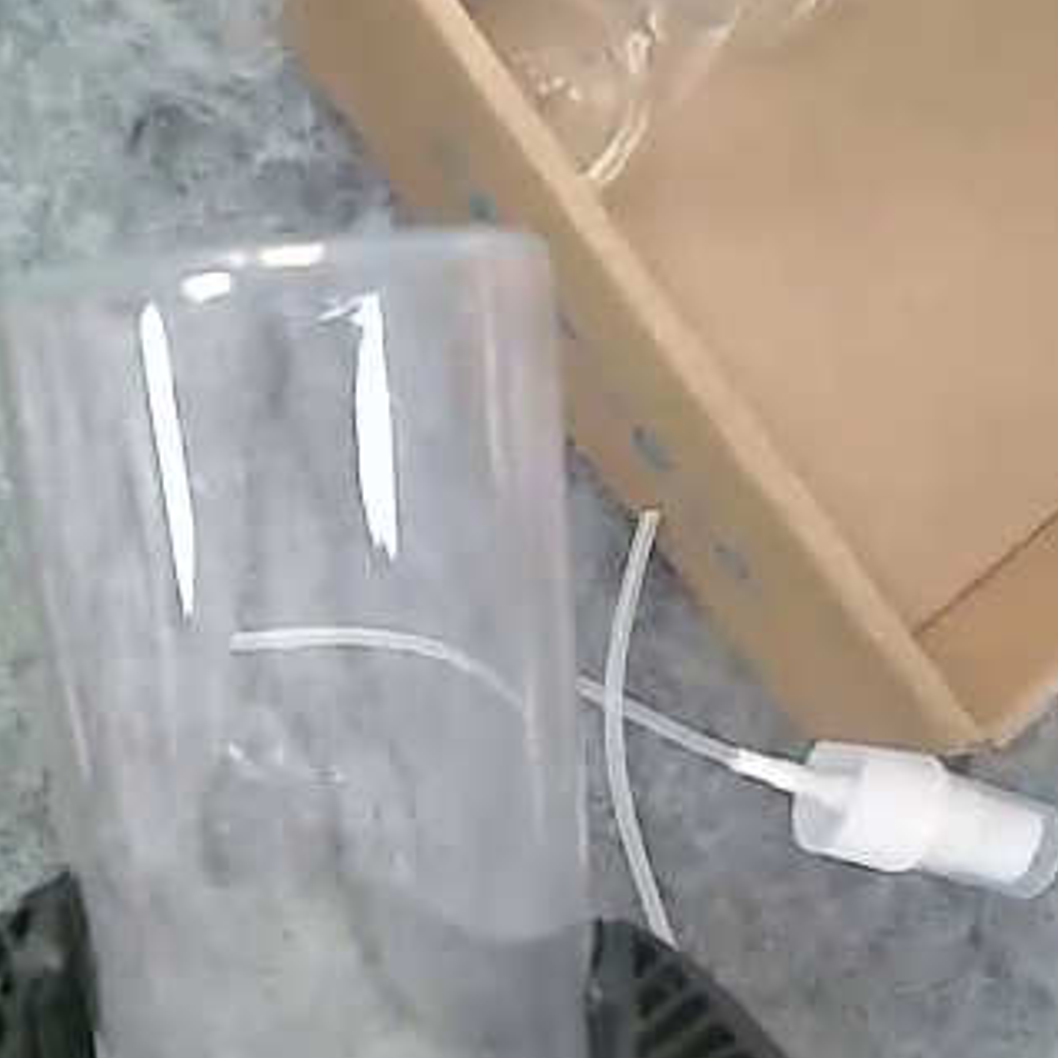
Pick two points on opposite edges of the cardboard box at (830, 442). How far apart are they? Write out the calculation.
Physical size ≈ 13.9 cm
Edge pixels: (830, 11), (830, 736)
Size in the image = 736 − 11 = 725 px
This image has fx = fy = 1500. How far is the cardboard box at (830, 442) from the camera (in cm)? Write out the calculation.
Distance from the camera = focal length × physical size ÷ size in the image = 1500 × 13.9 ÷ 725 = 28.8 cm
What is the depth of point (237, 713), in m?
0.120
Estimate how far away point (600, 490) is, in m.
0.275
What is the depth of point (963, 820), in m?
0.275
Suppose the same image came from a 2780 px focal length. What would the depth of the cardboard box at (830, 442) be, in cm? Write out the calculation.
Distance from the camera = focal length × physical size ÷ size in the image = 2780 × 13.9 ÷ 725 = 53.3 cm
